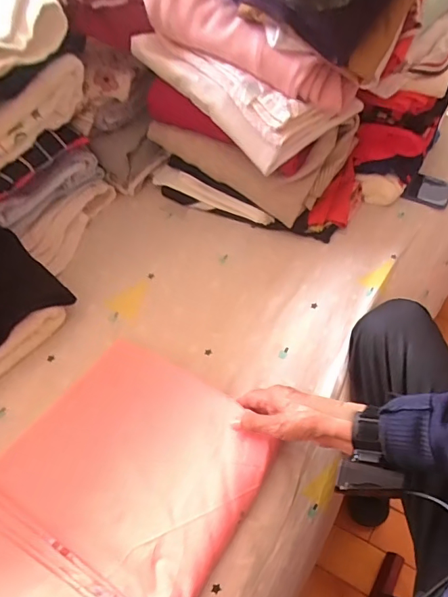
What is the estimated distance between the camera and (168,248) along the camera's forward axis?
80.9 centimetres

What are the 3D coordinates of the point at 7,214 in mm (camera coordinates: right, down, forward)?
(-303, -108, 758)

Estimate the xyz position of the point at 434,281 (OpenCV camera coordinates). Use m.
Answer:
(0.373, -0.029, 0.786)

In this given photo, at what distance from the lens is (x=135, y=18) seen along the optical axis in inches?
31.85

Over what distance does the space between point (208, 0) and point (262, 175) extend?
0.231 m

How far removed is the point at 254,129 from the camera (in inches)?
28.51

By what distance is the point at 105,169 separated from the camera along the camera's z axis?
88.3cm

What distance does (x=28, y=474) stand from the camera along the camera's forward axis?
1.806 ft

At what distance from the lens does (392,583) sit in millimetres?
724

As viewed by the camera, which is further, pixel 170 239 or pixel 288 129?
pixel 170 239

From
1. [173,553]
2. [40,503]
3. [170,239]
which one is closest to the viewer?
[173,553]

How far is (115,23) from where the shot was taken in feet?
2.566

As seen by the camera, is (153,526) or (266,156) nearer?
(153,526)

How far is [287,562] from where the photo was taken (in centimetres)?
50.0

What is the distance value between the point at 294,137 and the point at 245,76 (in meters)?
0.113

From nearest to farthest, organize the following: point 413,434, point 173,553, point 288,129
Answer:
point 413,434
point 173,553
point 288,129

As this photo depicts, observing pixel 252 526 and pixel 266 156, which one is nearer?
pixel 252 526

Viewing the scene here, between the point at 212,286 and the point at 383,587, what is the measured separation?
0.614m

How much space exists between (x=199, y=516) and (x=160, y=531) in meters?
0.045

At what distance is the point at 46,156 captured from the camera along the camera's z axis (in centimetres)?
77.3

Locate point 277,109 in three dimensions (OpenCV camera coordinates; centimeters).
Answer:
(8.3, -25.8, 71.4)

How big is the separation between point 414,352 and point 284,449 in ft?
0.682

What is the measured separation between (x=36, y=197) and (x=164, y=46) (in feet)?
0.977
